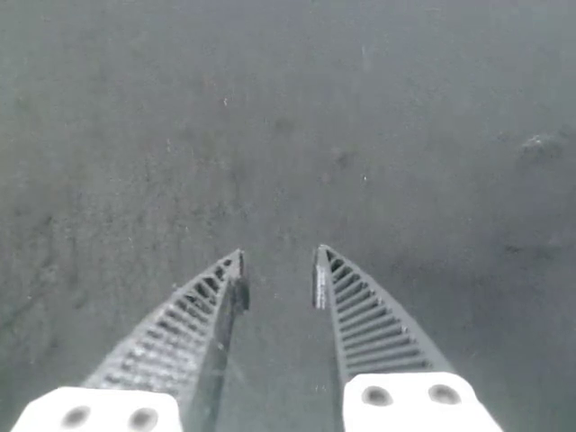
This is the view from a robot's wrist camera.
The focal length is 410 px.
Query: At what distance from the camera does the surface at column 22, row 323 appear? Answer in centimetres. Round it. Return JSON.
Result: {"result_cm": 21}
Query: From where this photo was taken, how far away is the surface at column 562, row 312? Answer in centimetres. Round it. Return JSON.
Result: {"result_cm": 19}
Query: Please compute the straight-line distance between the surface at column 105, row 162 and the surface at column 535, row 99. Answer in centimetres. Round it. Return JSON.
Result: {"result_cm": 27}
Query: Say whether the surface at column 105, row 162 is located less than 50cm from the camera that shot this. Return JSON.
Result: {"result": true}
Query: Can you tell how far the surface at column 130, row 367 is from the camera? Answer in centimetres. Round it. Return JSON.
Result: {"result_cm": 9}
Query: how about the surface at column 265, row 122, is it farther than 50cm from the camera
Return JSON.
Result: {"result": false}
